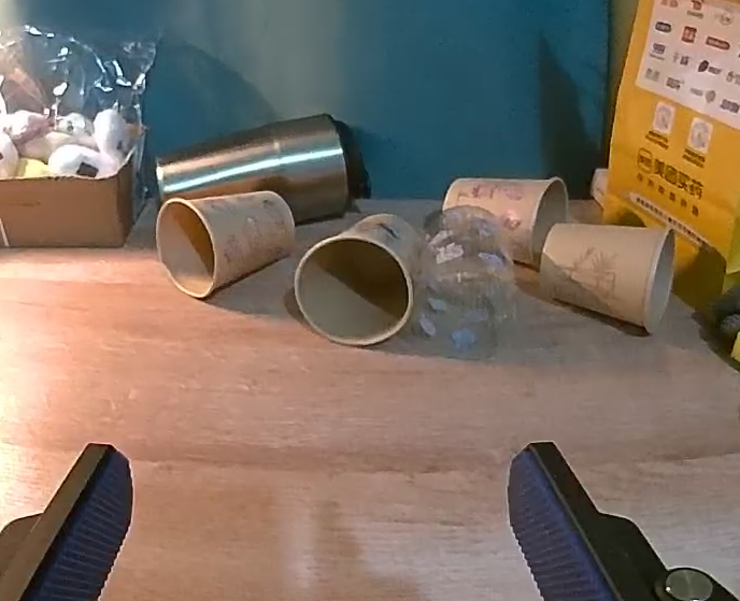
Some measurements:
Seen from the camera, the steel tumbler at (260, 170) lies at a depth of 50.8 cm.
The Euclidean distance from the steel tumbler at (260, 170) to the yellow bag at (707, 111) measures 33.5 cm.
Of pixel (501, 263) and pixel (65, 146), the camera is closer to pixel (501, 263).
